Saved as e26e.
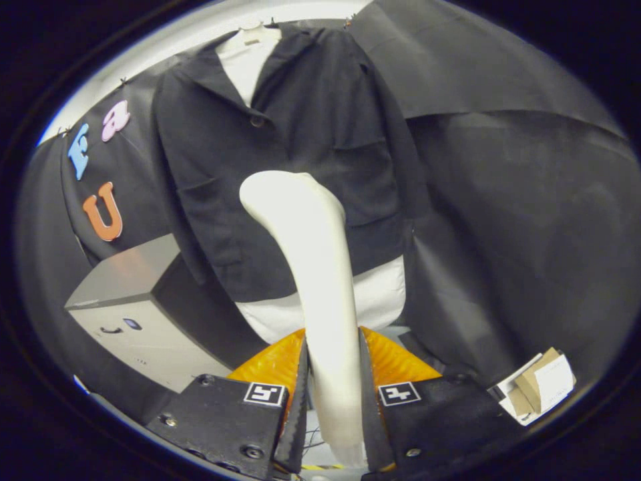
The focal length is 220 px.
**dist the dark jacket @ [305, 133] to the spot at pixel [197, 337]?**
43.1 centimeters.

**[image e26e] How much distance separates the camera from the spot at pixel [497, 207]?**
36.1 centimeters.

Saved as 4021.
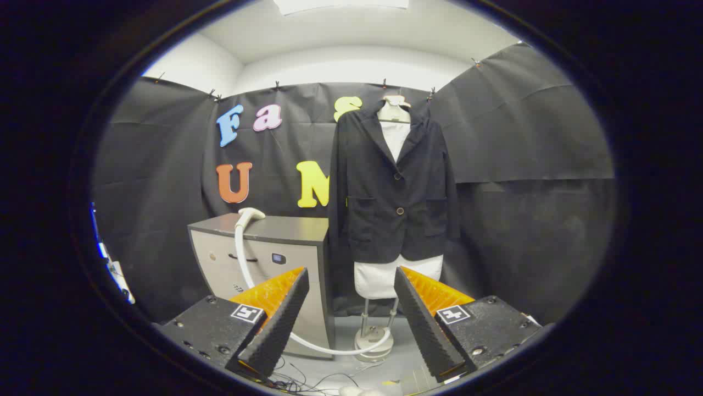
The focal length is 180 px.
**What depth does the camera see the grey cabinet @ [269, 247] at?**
45.8 centimeters.

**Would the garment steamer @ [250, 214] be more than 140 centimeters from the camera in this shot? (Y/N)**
N.

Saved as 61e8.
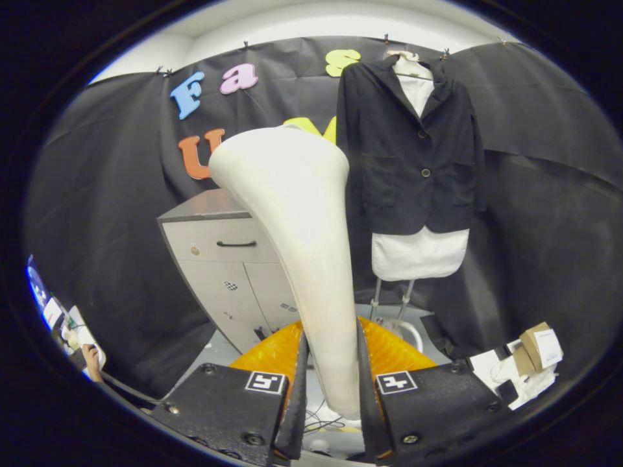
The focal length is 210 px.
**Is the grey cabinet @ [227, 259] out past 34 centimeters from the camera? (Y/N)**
Y.

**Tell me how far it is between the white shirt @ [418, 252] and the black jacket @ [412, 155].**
30.2 centimeters.

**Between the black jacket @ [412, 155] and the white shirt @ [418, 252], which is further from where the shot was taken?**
The white shirt.

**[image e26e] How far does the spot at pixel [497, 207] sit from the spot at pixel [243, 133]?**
52.3 centimeters.

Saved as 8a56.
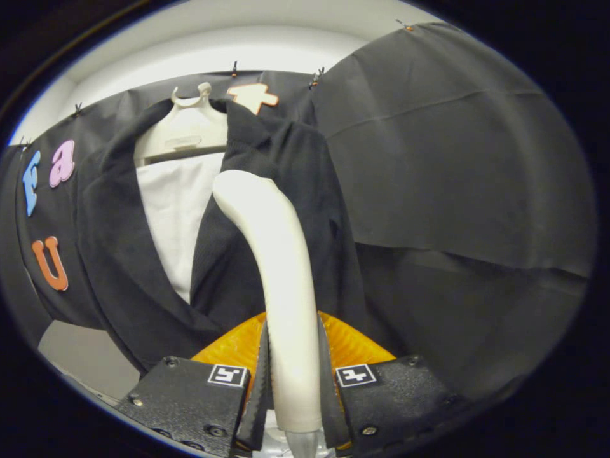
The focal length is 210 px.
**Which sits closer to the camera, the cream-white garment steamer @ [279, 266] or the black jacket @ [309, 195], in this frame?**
The cream-white garment steamer.

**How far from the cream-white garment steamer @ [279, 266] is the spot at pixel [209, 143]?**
21.9 centimeters.

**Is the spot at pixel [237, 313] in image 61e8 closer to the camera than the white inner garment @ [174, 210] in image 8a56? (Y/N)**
N.

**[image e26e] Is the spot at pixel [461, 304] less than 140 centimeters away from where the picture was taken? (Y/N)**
Y.

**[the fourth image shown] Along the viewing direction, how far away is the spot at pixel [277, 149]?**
24.3 centimeters.

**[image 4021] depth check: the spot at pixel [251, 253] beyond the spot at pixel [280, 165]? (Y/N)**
N.

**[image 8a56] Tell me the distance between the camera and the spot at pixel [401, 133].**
41.4 centimeters.

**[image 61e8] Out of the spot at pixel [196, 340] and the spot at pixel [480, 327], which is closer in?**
The spot at pixel [480, 327].

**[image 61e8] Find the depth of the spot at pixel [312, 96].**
76.2 centimeters.

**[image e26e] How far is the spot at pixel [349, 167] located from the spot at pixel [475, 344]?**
78.5 centimeters.

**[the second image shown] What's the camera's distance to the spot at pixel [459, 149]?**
81.4 centimeters.

